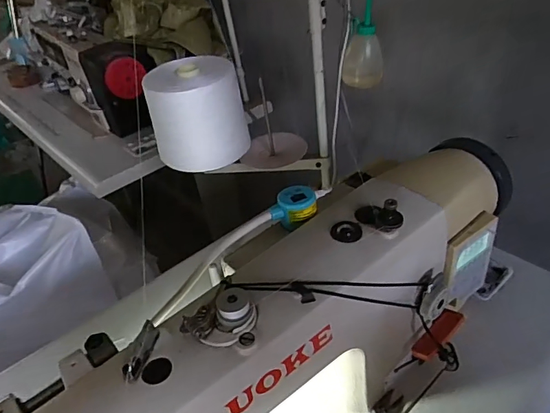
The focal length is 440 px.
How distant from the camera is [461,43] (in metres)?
0.818

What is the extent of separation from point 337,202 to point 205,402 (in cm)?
24.1

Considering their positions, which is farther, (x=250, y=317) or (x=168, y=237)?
(x=168, y=237)

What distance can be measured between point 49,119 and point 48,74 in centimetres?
38.2

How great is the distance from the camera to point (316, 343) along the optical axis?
35.6cm

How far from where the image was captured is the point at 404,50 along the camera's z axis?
92.4 cm

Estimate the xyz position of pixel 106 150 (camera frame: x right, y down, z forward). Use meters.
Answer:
(-0.446, -0.148, 1.176)

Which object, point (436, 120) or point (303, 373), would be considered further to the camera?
point (436, 120)

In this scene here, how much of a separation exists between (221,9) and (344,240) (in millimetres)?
915

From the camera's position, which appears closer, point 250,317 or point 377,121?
point 250,317

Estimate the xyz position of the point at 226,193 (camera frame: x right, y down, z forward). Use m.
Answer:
(-0.147, -0.041, 1.343)

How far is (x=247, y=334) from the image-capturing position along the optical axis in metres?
0.327

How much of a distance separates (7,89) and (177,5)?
0.940 meters

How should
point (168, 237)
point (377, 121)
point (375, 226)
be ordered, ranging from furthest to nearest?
1. point (168, 237)
2. point (377, 121)
3. point (375, 226)

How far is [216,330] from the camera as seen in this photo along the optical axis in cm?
33.1

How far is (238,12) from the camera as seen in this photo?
129.3 centimetres

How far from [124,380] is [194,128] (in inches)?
19.98

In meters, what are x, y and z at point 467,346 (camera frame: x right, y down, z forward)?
(0.287, 0.209, 0.639)

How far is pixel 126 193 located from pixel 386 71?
147.3 centimetres

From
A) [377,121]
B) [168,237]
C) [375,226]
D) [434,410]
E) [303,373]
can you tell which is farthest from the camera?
[168,237]

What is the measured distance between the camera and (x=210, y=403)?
309mm

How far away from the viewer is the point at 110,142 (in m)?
1.182

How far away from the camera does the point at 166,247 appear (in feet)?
6.007
